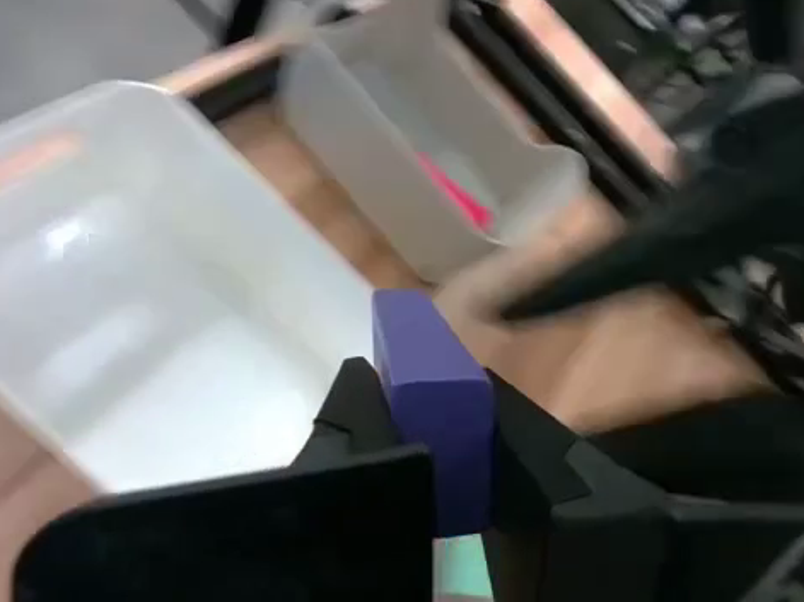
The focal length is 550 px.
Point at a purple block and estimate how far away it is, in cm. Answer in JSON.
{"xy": [439, 389], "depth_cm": 7.6}
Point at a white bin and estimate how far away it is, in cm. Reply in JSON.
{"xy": [343, 108], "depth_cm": 34.5}
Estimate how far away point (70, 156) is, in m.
0.259
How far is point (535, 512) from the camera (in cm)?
6.4
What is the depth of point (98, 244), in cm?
29.7
